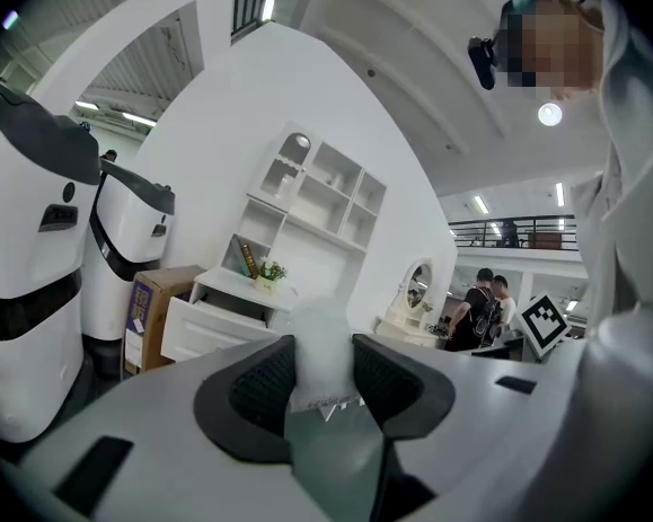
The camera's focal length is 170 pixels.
Using depth, how far is the spot at pixel x=346, y=148 from the spot at pixel x=371, y=237 (meters)?
Answer: 0.93
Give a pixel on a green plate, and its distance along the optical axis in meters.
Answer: No green plate visible.
Can you see the drawer? (yes/no)
Answer: Yes.
